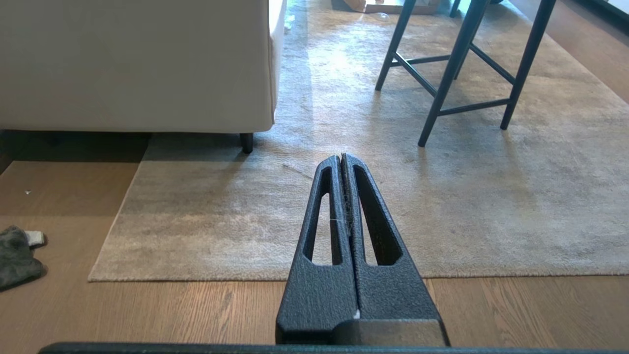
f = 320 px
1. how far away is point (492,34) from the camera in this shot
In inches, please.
71.2 in.
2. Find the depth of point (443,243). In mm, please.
883 mm.
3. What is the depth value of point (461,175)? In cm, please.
105.6 cm.
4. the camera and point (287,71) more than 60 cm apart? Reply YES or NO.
YES.
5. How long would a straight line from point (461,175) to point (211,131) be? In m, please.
0.812 m.
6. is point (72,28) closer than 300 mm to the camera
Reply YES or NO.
NO.
